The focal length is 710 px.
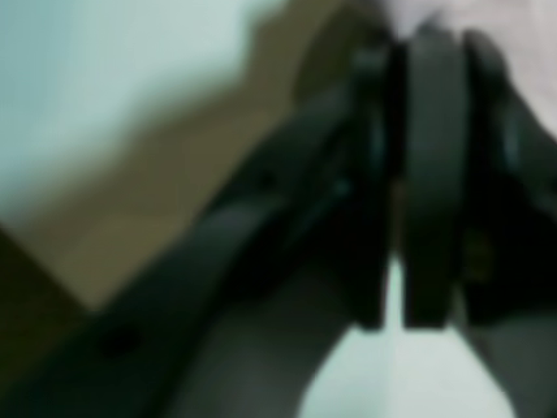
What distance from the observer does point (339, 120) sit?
0.316 feet

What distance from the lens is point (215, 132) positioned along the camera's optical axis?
0.130 meters

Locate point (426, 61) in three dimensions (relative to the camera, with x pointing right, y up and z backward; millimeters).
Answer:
(22, 21, -100)

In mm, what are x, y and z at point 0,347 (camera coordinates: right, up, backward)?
(-319, -158, -940)

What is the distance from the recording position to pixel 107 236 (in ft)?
0.442

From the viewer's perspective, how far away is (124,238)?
135mm

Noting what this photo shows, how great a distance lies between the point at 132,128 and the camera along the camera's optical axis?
0.129 metres

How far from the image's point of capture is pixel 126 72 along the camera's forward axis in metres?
0.126

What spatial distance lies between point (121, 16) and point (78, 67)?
0.036 ft

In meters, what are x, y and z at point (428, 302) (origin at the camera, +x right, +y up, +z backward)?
(0.022, -0.014, -0.104)

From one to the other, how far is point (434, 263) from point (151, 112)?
0.189 feet

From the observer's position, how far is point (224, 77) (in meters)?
0.127

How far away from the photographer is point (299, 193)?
8.6 cm

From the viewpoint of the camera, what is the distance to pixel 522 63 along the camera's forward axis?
0.127 meters
